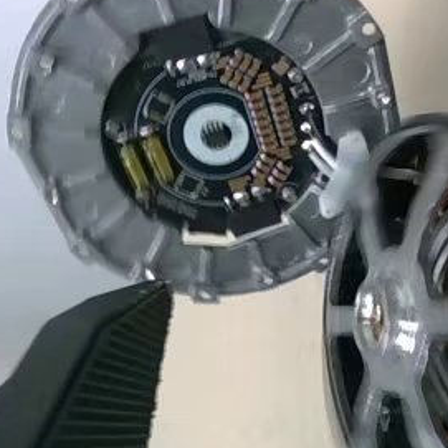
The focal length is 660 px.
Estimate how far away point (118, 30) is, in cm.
14.4
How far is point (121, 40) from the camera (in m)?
0.14
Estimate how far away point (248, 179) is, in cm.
17.2
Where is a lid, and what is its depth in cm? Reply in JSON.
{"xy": [202, 81], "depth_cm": 15.7}
